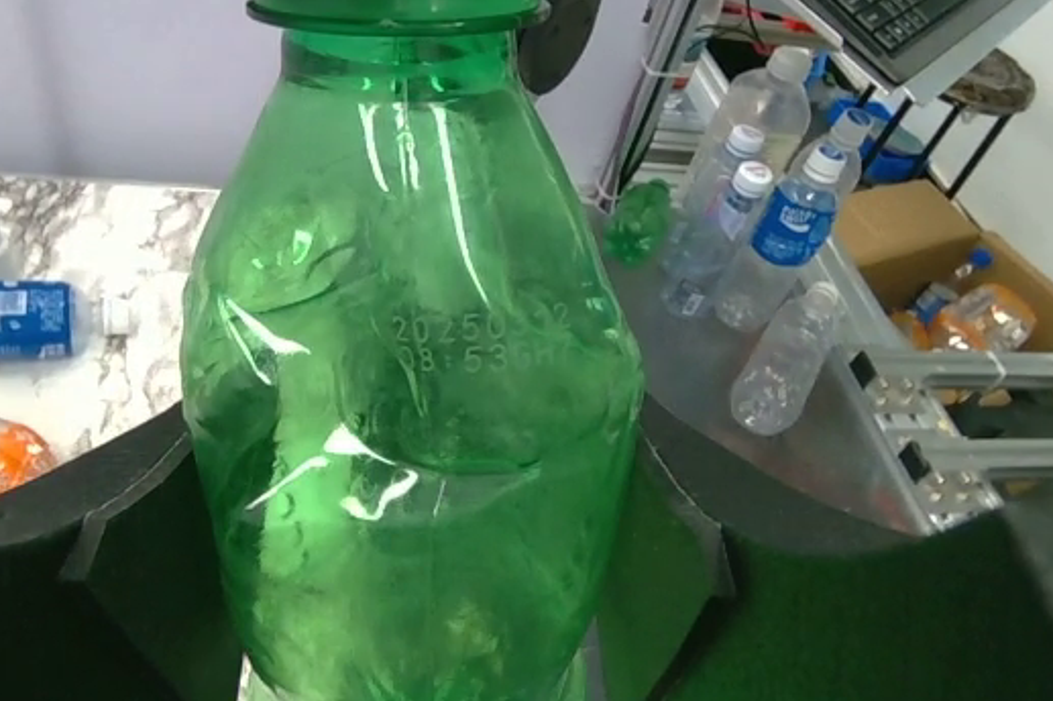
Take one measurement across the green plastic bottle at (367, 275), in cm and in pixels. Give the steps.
Real size ≈ 4.7 cm
Edge pixels: (192, 275), (601, 275)
Size in pixels = 601 - 192 = 409 px
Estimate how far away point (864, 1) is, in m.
0.62
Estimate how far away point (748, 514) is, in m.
0.07
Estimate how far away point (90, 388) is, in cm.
65.8
